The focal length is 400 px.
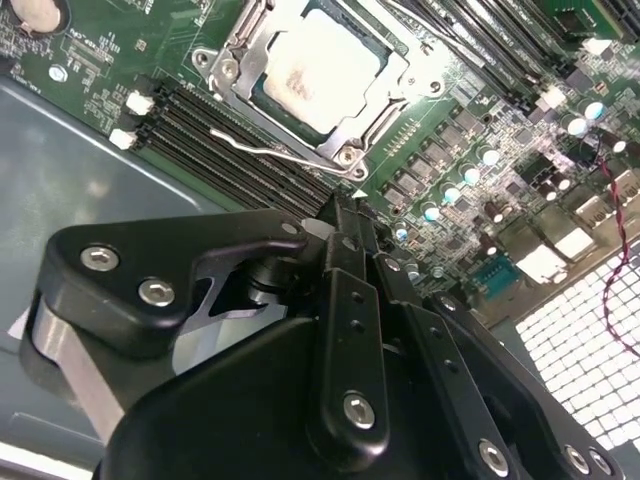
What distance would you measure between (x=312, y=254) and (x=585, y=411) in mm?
146

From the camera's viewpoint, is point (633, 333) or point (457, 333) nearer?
point (457, 333)

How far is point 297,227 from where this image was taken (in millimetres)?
115

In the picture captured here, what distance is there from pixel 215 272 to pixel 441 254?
7.03 inches

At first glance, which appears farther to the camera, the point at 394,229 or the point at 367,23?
the point at 394,229

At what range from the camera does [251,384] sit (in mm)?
66

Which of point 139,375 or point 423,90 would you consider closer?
point 139,375

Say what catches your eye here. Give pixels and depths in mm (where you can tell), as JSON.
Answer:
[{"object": "cpu cover", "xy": [232, 51], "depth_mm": 175}, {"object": "thin wire lever", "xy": [271, 152]}]

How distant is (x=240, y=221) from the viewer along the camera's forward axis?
0.103 m

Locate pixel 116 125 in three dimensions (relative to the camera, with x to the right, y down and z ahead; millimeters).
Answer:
(-94, -53, 184)

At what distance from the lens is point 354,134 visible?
19.3 centimetres

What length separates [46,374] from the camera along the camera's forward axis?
0.076 meters

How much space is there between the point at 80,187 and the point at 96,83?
0.055 m

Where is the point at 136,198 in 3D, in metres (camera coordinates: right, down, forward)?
(-0.097, -0.021, 0.211)

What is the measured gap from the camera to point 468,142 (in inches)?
7.92

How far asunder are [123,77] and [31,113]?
0.159ft

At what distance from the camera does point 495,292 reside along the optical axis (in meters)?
0.241

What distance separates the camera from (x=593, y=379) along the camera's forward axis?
17.4cm
